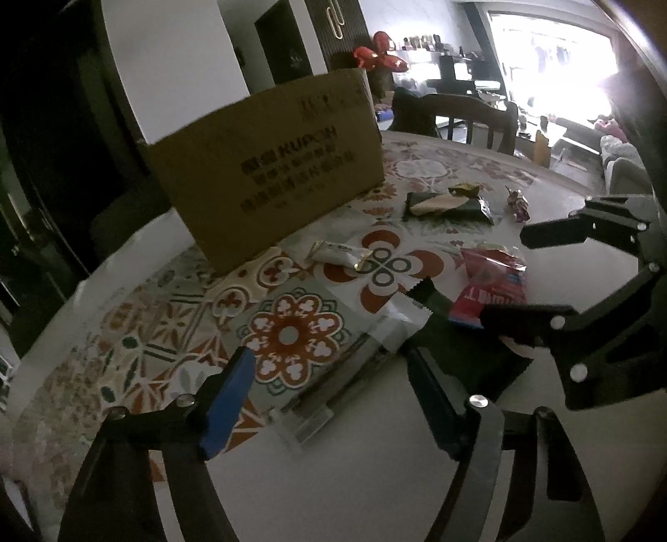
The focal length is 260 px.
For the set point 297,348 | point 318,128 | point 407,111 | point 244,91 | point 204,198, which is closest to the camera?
point 297,348

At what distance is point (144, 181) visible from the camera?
489 millimetres

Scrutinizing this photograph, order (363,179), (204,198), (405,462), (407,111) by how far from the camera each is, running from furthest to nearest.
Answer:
(407,111)
(363,179)
(204,198)
(405,462)

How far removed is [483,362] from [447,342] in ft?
0.079

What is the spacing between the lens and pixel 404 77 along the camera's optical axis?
7.032 ft

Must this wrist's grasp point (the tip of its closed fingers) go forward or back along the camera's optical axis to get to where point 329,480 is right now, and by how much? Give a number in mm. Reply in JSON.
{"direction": "back", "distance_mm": 28}

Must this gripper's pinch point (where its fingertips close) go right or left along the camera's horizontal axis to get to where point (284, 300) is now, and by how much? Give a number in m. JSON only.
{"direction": "left", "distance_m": 0.036}

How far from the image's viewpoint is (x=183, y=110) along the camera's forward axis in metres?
0.887

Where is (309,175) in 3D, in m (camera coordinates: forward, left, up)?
(0.239, 0.021, 0.107)

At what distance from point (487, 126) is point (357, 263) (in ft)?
1.885

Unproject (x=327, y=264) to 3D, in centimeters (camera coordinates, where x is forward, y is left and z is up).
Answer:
(21.9, 0.3, 1.7)

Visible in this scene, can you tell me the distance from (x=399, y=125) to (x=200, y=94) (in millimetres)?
1018

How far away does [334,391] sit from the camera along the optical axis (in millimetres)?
125

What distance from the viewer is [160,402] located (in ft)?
0.512

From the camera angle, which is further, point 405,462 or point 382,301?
point 382,301

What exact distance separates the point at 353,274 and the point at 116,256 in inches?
22.14

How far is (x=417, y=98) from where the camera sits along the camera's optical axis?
1.731 feet

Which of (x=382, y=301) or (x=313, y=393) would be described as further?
(x=382, y=301)

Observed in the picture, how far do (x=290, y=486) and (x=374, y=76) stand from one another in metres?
2.930

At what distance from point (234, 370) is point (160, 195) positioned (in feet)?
2.062

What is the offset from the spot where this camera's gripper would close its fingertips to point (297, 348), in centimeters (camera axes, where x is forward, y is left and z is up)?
(3.6, 2.2, -0.8)

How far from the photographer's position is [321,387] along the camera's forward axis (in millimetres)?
126

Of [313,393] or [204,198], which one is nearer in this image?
[313,393]

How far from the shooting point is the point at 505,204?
0.219m

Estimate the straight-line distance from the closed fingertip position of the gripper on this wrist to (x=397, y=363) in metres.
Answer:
0.041

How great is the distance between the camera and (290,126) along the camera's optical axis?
0.198 m

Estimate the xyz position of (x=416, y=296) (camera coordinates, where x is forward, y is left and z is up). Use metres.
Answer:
(0.156, -0.055, -0.008)
